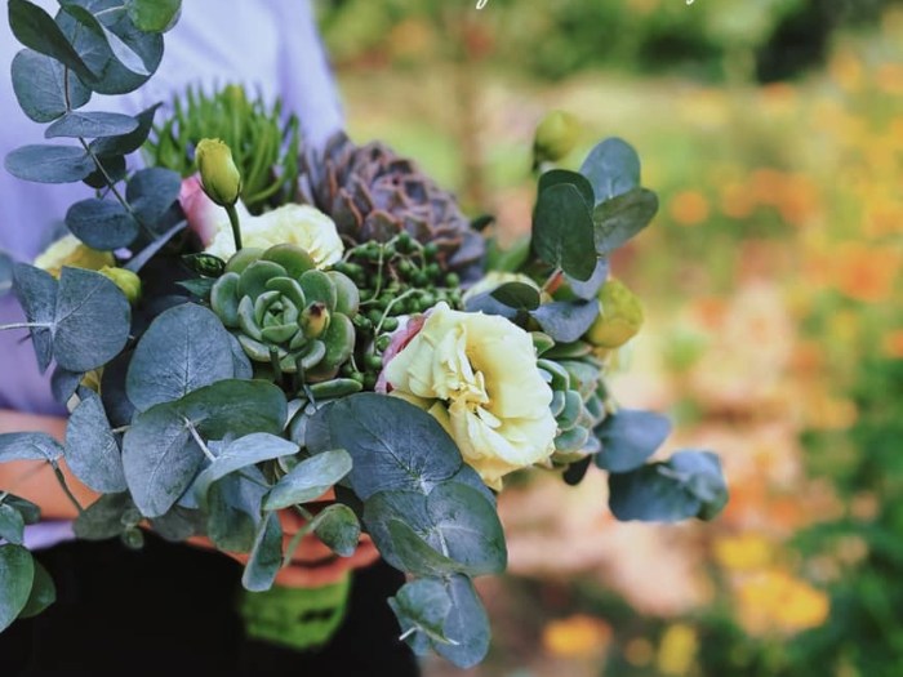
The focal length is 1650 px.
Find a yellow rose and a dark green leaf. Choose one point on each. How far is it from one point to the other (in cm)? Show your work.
Yellow rose: at (479, 390), depth ~ 71.2 cm
Dark green leaf: at (391, 444), depth ~ 69.9 cm
Offset across the image ~ 4.4 cm
Depth offset = 71.2 - 69.9 = 1.3 cm
Distance = sqrt(offset across the image**2 + depth offset**2) = sqrt(4.4**2 + 1.3**2) = 4.6 cm
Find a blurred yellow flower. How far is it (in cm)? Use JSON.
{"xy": [575, 636], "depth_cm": 158.8}
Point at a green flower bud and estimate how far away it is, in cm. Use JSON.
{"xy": [615, 316], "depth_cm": 80.4}
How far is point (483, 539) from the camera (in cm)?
68.6
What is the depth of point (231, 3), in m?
0.980
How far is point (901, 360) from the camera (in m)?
1.649
